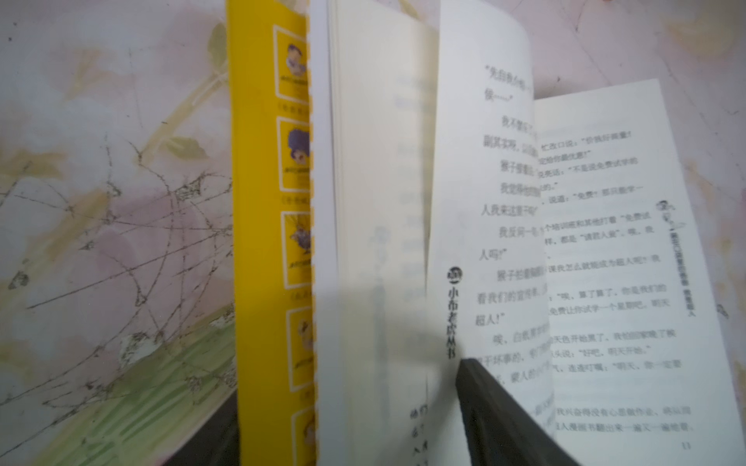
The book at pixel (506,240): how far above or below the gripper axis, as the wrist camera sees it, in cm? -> 3.8 up
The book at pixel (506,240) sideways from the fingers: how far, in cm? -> 5.4 to the right
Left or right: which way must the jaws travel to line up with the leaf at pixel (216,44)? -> left
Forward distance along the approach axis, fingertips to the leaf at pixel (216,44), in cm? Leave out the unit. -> 11.6
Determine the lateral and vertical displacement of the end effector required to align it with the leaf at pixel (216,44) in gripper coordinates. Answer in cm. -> 8.8 to the left, 10.8 up
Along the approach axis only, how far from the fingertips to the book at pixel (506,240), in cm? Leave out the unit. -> 2.7
